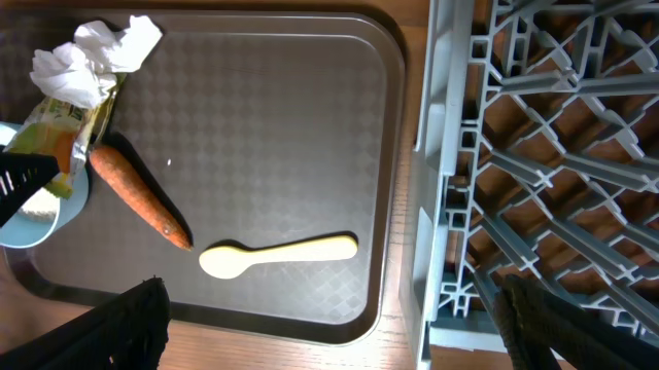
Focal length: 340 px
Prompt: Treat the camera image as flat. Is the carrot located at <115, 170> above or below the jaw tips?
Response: The carrot located at <115, 170> appears above the jaw tips in the camera image.

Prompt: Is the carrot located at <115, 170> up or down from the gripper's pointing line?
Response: In the end effector's frame, pointing straight at the carrot located at <115, 170> requires the gripper to move down.

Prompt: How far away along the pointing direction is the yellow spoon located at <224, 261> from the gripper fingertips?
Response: Around 19.5 centimetres to go.

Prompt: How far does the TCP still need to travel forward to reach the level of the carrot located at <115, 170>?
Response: Looks like 20.8 centimetres.

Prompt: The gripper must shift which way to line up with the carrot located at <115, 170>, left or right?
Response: Going by the photo, left.

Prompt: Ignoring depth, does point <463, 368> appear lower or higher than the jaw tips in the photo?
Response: In the photo, point <463, 368> appears lower than the jaw tips.

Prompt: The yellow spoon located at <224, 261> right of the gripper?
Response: No

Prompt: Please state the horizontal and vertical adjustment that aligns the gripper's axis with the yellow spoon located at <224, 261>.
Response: Go 10.1 centimetres to the left and 13.5 centimetres down.

